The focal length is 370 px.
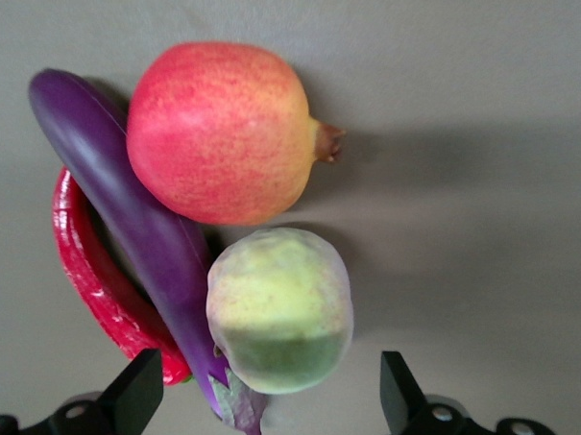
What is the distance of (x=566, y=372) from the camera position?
219 millimetres

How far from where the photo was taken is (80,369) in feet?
0.882

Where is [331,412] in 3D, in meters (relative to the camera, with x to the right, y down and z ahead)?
(0.029, 0.135, 0.253)

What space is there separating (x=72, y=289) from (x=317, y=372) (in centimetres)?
17.8

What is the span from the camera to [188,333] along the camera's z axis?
19.5 cm

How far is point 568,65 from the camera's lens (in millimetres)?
168

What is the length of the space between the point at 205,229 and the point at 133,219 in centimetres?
4.8

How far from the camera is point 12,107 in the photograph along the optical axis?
20.9cm

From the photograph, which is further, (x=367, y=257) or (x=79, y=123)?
(x=367, y=257)

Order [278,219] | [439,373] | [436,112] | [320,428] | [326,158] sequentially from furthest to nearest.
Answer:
[320,428]
[439,373]
[278,219]
[436,112]
[326,158]

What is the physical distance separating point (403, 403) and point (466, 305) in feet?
0.399

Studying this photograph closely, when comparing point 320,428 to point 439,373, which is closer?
point 439,373

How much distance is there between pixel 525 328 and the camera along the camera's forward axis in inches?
8.41

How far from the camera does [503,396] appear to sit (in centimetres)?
23.1

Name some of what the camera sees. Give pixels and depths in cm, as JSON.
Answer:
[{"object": "red apple-like fruit", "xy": [221, 132], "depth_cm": 12.5}, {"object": "shiny red chili pepper", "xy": [90, 271], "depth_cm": 20.3}, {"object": "long glossy purple eggplant", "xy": [144, 224], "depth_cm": 17.6}]

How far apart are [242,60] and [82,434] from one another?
4.88 inches

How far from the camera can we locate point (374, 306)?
8.73 inches

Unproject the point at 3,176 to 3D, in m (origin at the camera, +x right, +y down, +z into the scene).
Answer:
(-0.171, -0.024, 0.224)
